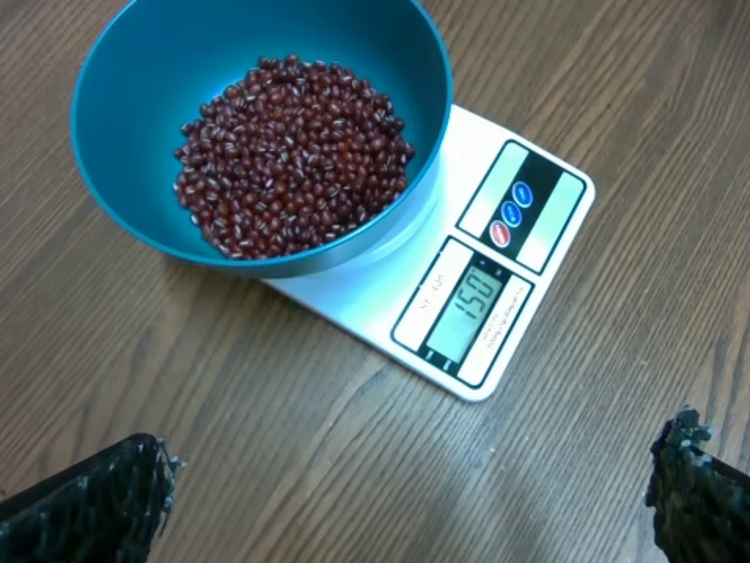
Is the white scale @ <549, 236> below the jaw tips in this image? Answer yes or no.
no

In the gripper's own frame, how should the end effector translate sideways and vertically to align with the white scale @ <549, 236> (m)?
right: 0.076 m; down: 0.031 m

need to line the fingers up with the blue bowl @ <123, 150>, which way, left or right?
left

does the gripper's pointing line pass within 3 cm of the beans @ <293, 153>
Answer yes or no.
no

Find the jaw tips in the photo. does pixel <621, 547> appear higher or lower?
lower

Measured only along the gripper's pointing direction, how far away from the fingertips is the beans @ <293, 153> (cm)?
19.5 cm

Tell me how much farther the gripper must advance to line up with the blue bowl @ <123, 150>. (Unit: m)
0.177 m

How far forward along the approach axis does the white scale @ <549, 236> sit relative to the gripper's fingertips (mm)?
204 mm

